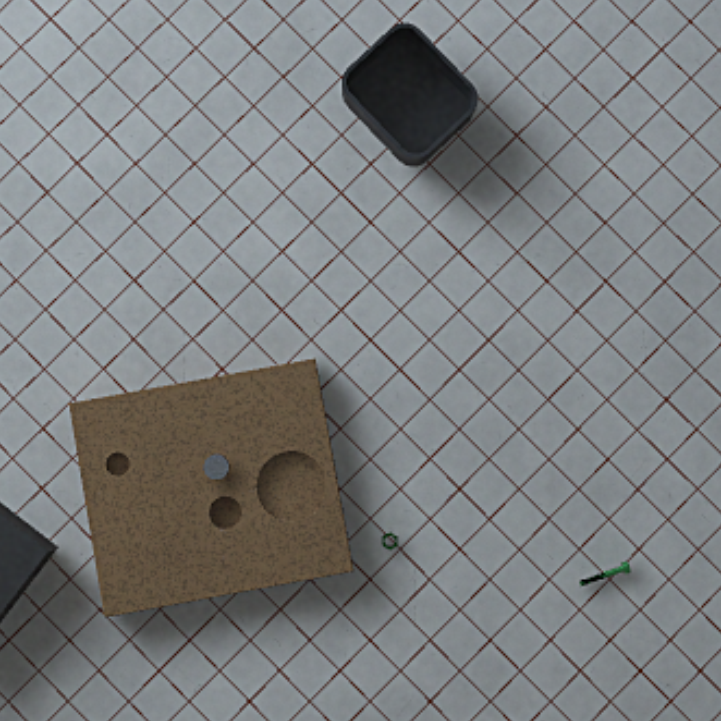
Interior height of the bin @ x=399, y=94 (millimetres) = 31mm
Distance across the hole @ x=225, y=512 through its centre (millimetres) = 20mm
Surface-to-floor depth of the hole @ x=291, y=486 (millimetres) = 6mm
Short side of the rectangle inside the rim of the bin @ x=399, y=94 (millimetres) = 56mm
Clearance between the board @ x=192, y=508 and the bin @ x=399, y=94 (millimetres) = 137mm
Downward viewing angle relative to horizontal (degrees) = 88 degrees
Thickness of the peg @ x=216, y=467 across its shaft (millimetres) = 15mm
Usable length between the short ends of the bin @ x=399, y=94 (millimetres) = 68mm
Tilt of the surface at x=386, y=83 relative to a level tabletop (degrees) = 0 degrees
